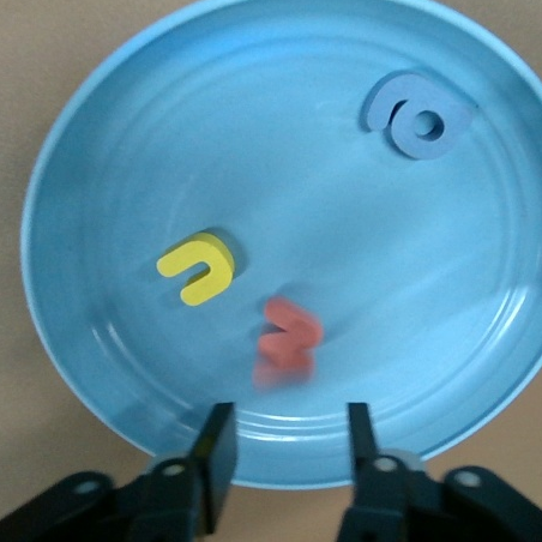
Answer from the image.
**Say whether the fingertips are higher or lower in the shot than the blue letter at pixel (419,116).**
In the shot, the fingertips appear lower than the blue letter at pixel (419,116).

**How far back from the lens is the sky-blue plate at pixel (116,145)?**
14.7cm.

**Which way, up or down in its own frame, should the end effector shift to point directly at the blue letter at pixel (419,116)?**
In the gripper frame, the vertical direction toward the blue letter at pixel (419,116) is up.

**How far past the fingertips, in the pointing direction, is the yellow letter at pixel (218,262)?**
About 1.6cm, forward only.

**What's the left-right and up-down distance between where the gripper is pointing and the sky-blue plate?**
5.5cm to the left and 9.6cm up in the gripper's frame.

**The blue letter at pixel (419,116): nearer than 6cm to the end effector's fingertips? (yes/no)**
no

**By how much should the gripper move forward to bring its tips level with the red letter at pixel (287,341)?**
Roughly 3.3cm ahead of the tips.

